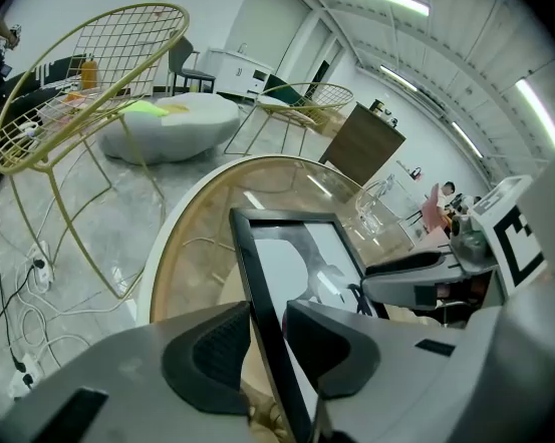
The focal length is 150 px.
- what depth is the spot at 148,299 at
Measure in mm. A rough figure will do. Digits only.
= 74
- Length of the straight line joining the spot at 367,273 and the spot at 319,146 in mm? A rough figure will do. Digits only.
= 2549
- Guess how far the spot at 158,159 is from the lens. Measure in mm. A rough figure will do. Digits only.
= 641
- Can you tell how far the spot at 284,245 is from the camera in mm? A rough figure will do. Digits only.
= 131
